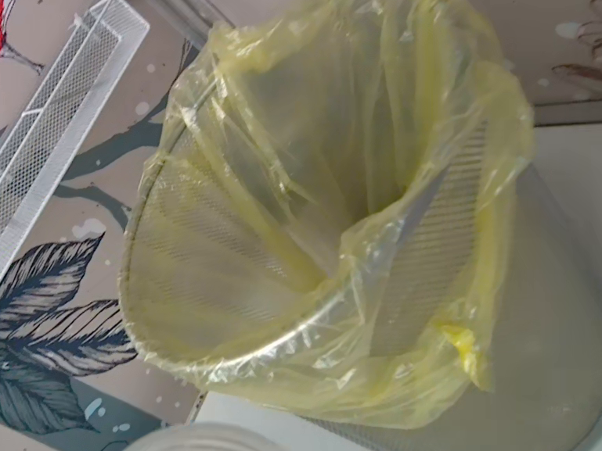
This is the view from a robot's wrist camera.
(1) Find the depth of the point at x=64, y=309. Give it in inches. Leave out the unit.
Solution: 24.3
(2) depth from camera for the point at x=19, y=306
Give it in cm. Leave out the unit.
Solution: 57.8
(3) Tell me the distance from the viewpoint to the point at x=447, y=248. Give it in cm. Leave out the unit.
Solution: 26.2
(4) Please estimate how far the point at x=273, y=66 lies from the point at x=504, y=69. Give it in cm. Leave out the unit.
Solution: 17.9
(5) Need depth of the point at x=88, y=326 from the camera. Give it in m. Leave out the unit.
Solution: 0.639
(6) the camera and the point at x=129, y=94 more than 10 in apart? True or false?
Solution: True
